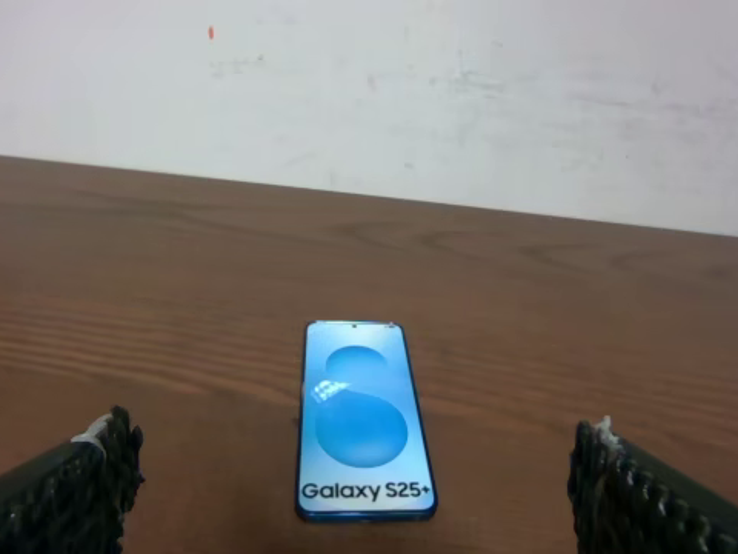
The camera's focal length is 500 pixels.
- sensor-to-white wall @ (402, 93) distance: 56 centimetres.
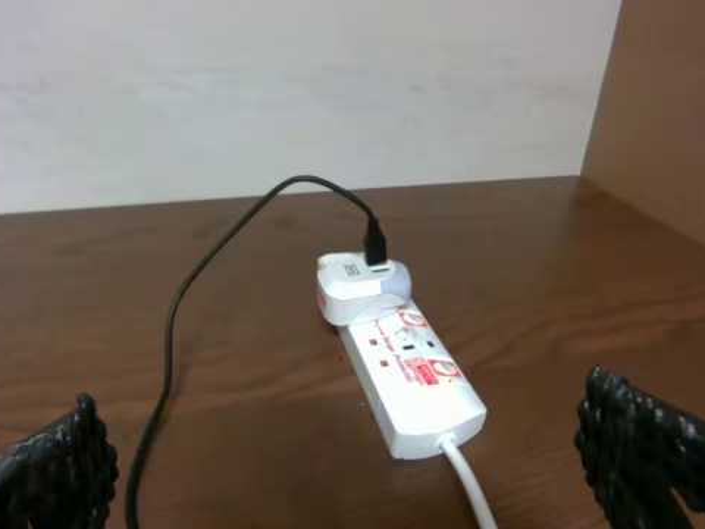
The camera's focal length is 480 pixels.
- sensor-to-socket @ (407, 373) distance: 31 centimetres.
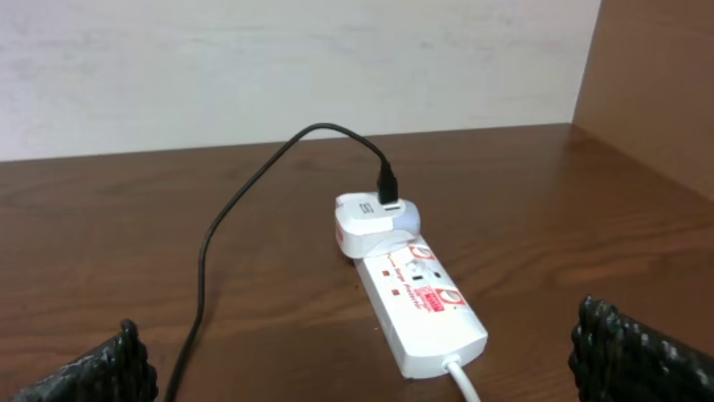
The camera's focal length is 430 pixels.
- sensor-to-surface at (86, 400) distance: 7 centimetres.
